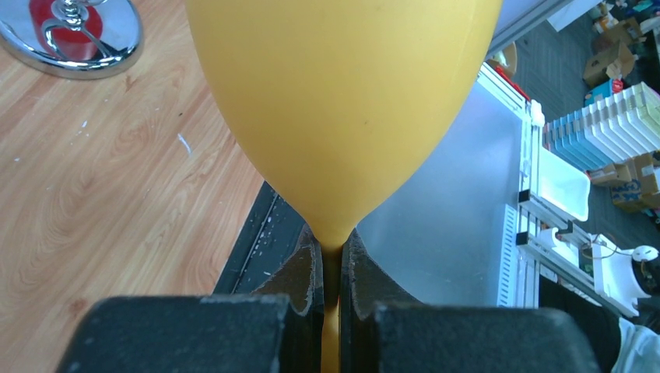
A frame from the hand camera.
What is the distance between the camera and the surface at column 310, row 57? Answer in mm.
approx. 75 mm
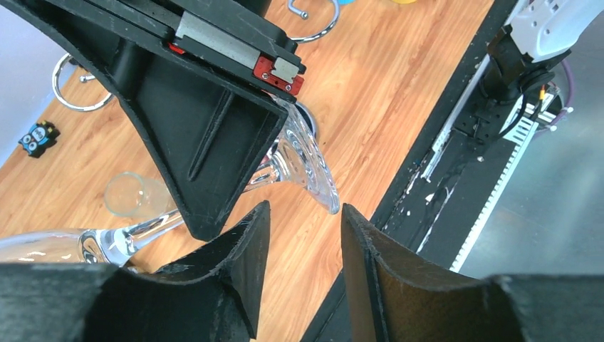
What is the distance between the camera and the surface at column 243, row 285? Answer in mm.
approx. 88 mm
